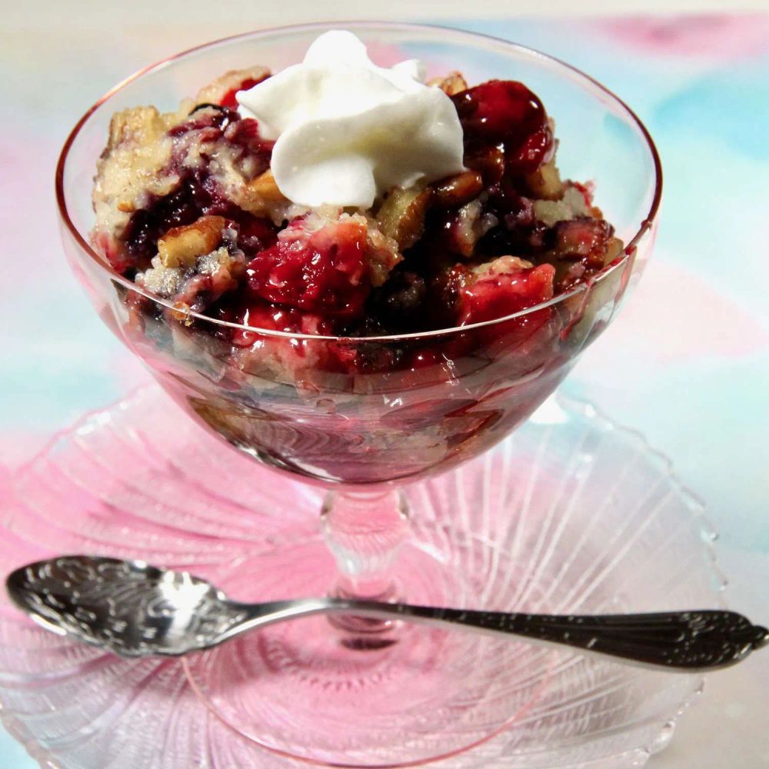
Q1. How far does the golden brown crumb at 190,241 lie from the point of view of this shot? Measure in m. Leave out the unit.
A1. 0.238

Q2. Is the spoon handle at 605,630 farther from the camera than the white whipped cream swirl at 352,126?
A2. yes

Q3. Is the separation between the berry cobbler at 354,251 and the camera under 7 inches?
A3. no

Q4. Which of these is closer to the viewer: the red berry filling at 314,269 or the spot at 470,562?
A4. red berry filling at 314,269

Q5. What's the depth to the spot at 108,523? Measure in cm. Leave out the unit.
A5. 33.6

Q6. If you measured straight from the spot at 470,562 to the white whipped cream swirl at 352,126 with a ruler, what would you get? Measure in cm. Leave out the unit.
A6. 12.5

